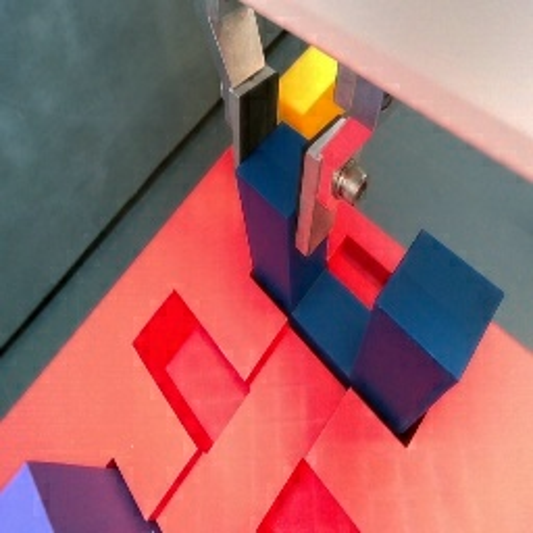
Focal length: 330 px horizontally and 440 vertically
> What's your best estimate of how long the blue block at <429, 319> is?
~2.8 in.
